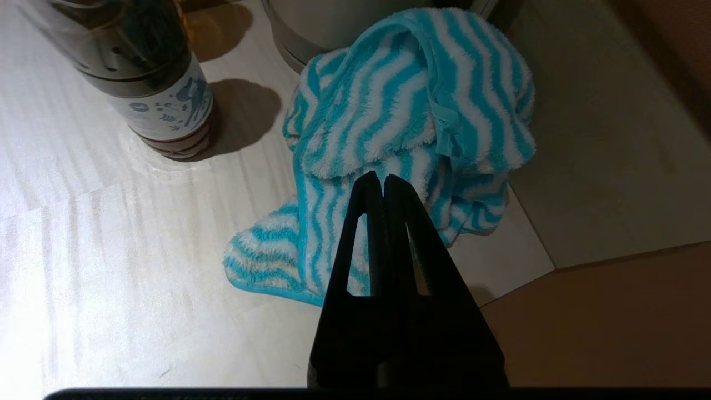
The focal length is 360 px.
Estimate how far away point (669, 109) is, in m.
0.18
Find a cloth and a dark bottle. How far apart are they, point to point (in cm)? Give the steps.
Cloth: pixel (411, 109), depth ≈ 20.0 cm
Dark bottle: pixel (119, 38), depth ≈ 18.4 cm
Difference in the image plane ≈ 15.7 cm
Depth difference = 20.0 - 18.4 = 1.6 cm
Straight-line distance = √(difference in the image plane² + depth difference²) = √(15.7² + 1.6²) = 15.8 cm
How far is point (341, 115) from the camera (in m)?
0.23
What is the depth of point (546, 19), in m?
0.23
